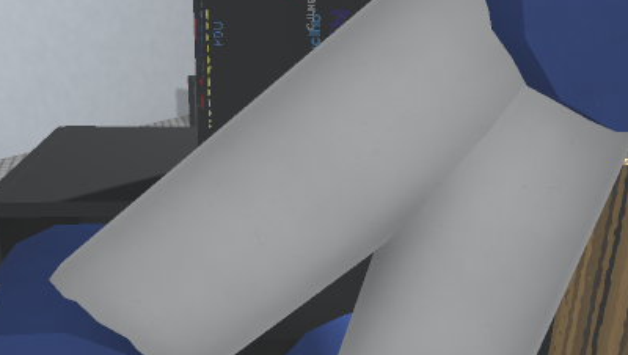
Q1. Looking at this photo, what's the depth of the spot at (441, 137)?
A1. 25.9 cm, roughly.

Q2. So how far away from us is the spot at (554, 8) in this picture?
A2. 22.1 cm, roughly.

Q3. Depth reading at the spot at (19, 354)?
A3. I'd estimate 26.7 cm.

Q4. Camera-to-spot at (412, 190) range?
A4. That's 26.8 cm.

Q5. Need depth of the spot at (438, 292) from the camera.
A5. Close to 27.5 cm.

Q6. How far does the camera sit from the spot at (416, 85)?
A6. Close to 25.4 cm.

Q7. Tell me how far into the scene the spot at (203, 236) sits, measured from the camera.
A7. The depth is 27.4 cm.

